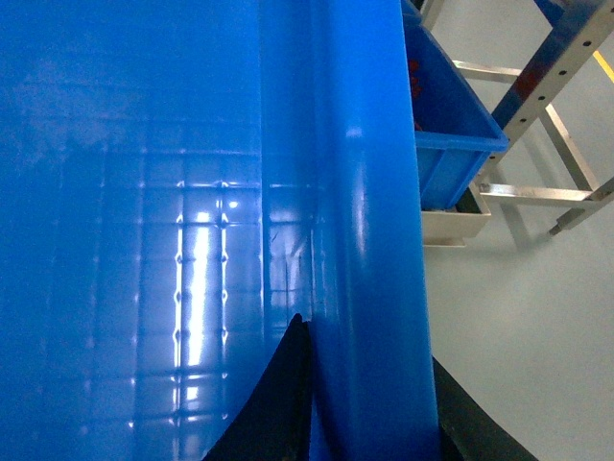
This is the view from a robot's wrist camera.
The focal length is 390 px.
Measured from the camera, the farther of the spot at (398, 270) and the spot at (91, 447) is the spot at (91, 447).
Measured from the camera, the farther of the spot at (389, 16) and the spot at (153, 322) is the spot at (153, 322).
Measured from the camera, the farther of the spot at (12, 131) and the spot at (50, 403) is the spot at (12, 131).
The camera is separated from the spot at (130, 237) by 8.3 inches.
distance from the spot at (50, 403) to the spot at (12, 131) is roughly 6.0 inches
